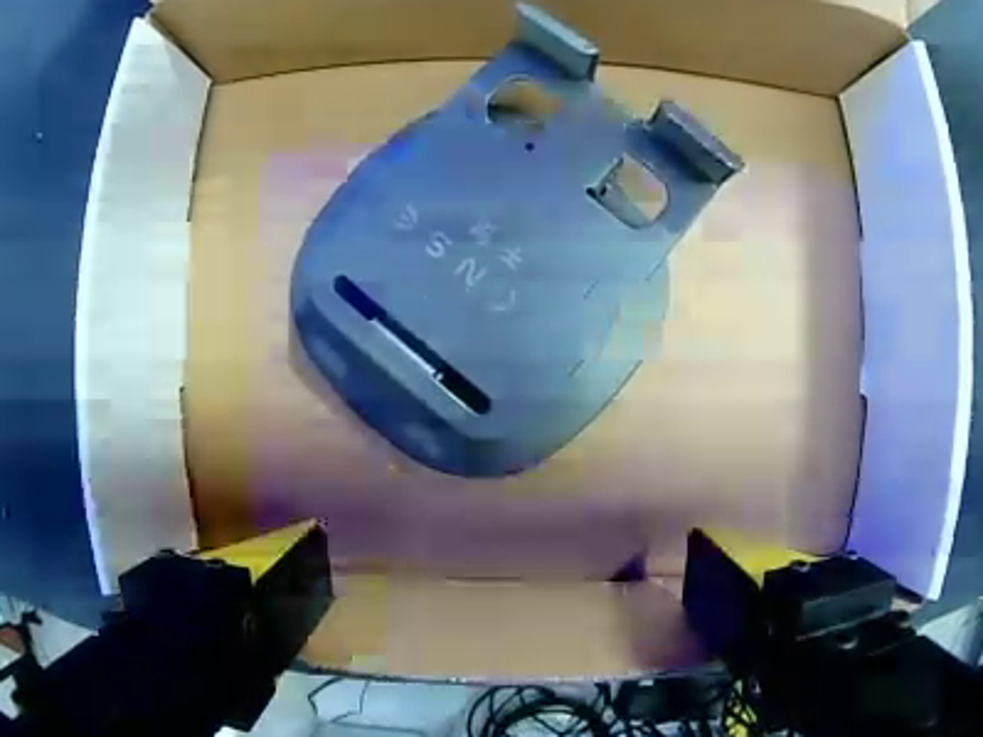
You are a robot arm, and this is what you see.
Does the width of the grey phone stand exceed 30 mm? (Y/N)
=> Y
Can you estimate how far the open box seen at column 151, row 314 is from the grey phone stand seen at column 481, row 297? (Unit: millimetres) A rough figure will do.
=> roughly 86 mm
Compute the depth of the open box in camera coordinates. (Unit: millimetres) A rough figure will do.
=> roughly 110 mm
